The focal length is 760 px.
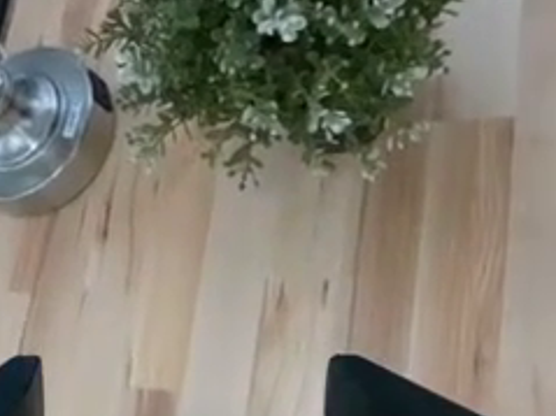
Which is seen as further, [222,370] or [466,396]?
[222,370]

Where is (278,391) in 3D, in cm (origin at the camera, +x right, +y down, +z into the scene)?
(-0.1, 10.7, 44.0)

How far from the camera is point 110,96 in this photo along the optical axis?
1.833 feet

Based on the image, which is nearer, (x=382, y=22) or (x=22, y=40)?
(x=382, y=22)

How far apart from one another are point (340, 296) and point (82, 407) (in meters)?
0.18

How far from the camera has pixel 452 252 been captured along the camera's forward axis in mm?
440

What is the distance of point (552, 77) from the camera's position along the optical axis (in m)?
0.46

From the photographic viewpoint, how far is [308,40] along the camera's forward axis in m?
0.32

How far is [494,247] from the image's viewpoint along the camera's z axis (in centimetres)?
43.4

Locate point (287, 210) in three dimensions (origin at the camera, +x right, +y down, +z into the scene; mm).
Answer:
(3, 2, 481)

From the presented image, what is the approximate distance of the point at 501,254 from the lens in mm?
431

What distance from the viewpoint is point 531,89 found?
0.46 m

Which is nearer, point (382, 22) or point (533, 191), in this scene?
point (382, 22)

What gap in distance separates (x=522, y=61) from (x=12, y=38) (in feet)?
1.29

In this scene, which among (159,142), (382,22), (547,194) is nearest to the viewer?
(382,22)

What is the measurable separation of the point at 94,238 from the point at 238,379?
152 millimetres

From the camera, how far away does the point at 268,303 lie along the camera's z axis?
462mm

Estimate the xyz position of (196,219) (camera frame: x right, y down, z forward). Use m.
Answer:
(-0.055, 0.008, 0.500)

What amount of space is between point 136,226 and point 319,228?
12.9 centimetres

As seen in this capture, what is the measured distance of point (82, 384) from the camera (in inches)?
18.95

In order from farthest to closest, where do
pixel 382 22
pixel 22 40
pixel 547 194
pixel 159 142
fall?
1. pixel 22 40
2. pixel 547 194
3. pixel 159 142
4. pixel 382 22

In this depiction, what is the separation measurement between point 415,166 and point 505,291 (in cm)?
9.0

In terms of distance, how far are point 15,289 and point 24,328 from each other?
0.110ft
